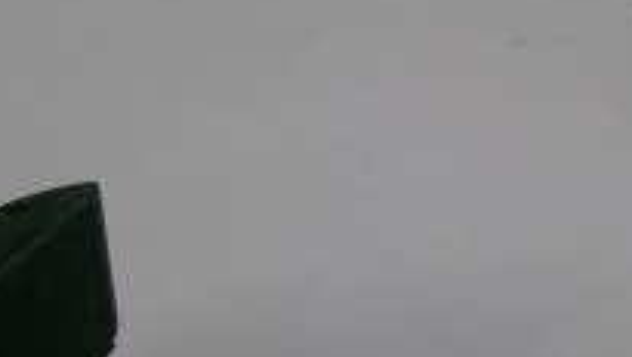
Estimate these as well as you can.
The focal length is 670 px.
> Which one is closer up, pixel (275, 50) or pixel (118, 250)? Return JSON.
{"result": "pixel (118, 250)"}
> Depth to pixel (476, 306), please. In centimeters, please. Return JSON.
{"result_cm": 19.5}
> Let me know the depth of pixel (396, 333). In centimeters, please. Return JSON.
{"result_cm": 18.6}
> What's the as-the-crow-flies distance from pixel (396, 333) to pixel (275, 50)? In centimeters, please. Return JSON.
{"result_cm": 12.8}
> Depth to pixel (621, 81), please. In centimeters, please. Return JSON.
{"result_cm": 27.7}
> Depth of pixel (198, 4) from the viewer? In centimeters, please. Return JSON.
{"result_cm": 27.9}
